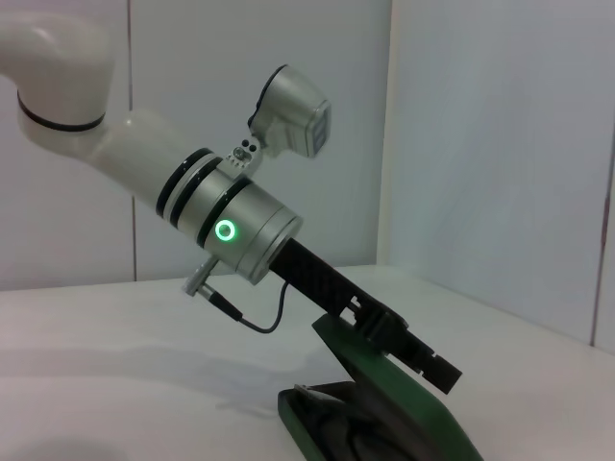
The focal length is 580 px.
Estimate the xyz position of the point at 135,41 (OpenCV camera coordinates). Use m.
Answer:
(-0.218, -0.233, 0.717)

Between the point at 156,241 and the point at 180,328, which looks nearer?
the point at 180,328

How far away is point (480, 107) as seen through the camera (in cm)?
72.5

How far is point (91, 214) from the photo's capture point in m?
0.743

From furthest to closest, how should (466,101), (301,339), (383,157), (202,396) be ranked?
(383,157), (466,101), (301,339), (202,396)

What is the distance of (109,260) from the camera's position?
0.765 m

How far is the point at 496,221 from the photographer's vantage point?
71.9 centimetres

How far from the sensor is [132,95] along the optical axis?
732 millimetres

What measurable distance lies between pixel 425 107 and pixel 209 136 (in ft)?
0.994

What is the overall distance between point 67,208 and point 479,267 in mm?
525

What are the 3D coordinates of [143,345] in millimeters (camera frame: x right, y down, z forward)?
(-165, 110, 569)

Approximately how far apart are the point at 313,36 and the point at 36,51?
1.799 feet

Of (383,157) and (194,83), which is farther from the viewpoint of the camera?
(383,157)

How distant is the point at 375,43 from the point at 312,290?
0.588m

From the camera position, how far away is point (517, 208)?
0.686m

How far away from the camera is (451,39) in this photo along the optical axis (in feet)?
2.495

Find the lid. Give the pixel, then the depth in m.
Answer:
(403, 394), 0.356 m

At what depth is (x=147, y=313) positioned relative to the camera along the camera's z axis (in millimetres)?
658
